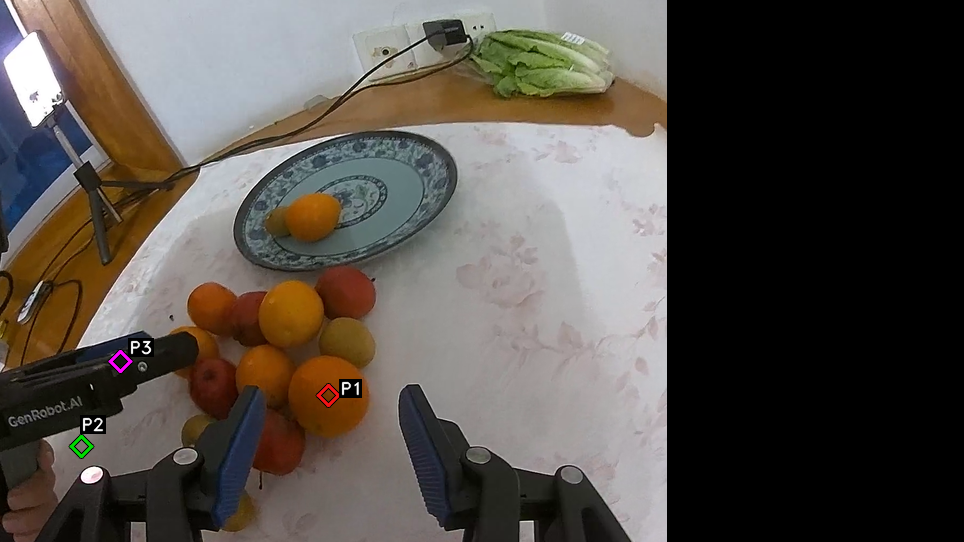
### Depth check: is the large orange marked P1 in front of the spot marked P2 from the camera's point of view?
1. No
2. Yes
2. Yes

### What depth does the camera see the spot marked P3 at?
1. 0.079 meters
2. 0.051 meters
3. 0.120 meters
3. 0.120 meters

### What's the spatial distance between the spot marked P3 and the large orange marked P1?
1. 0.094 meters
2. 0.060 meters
1. 0.094 meters

